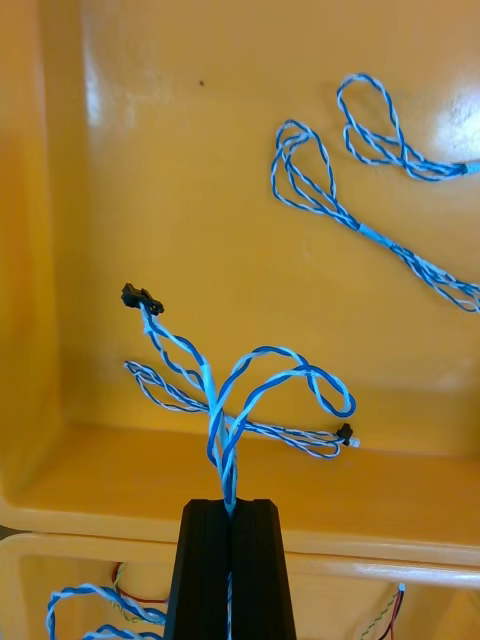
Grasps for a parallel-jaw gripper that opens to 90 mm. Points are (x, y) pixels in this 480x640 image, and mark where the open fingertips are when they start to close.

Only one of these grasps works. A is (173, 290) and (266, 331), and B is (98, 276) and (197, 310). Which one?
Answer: B

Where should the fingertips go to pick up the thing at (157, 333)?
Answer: [[112, 277], [183, 333]]

